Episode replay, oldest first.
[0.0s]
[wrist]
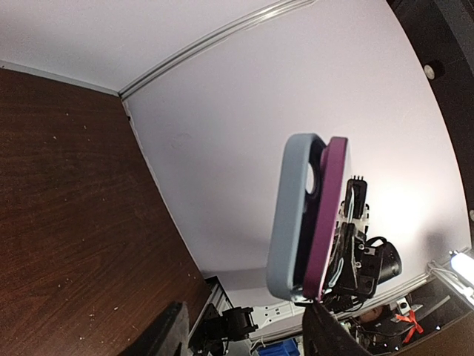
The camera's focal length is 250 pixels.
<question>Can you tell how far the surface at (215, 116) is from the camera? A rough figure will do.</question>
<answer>It's roughly 74 centimetres from the lens.</answer>
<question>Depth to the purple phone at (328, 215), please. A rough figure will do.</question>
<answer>Close to 9 centimetres.</answer>
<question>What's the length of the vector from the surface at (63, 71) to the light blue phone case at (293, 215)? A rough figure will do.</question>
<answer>Around 67 centimetres, point to point.</answer>
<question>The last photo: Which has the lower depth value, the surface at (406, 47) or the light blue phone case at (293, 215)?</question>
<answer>the light blue phone case at (293, 215)</answer>
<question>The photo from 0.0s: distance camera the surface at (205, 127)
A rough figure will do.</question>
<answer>75 centimetres, roughly.</answer>
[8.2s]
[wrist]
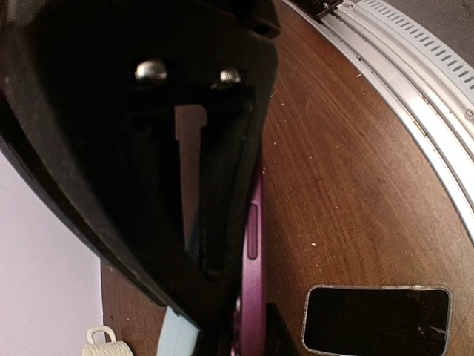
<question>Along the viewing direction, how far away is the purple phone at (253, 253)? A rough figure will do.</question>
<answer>Approximately 7 centimetres.</answer>
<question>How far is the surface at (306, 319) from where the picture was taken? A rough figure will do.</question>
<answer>Looks like 23 centimetres.</answer>
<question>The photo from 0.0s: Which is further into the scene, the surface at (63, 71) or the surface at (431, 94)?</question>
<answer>My answer is the surface at (431, 94).</answer>
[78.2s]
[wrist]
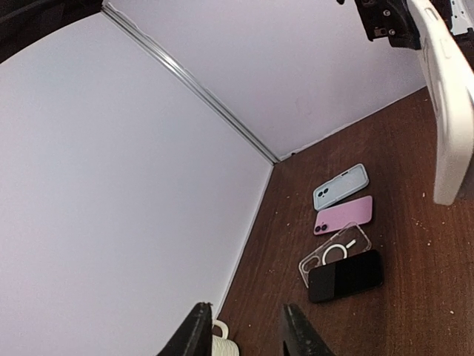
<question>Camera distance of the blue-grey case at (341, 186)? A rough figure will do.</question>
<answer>The blue-grey case at (341, 186) sits about 58 centimetres away.</answer>
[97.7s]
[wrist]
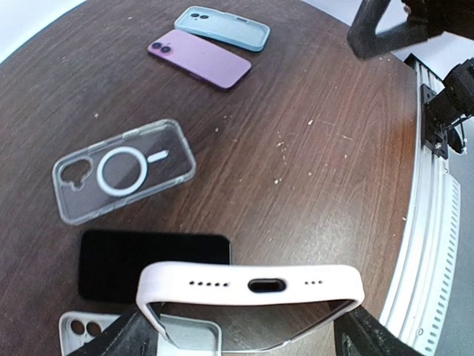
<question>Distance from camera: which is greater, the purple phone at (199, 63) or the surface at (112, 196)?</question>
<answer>The purple phone at (199, 63) is deeper.</answer>
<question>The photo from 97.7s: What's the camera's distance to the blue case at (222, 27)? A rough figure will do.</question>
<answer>Somewhere near 36 centimetres.</answer>
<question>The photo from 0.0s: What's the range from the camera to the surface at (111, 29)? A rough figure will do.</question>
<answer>It's roughly 45 centimetres from the lens.</answer>
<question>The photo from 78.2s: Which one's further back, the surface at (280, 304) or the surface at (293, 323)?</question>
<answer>The surface at (280, 304) is the farther one.</answer>
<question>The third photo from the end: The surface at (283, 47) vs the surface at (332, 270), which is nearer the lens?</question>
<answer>The surface at (332, 270) sits closer.</answer>
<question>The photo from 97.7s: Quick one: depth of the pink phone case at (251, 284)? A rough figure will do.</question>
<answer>I'd say 6 centimetres.</answer>
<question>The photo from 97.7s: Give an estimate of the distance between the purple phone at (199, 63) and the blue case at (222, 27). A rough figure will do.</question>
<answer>Roughly 11 centimetres.</answer>
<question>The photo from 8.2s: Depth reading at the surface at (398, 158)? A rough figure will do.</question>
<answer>The depth is 23 centimetres.</answer>
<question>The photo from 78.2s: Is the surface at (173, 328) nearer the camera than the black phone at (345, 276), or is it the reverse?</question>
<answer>The nearer one is the black phone at (345, 276).</answer>
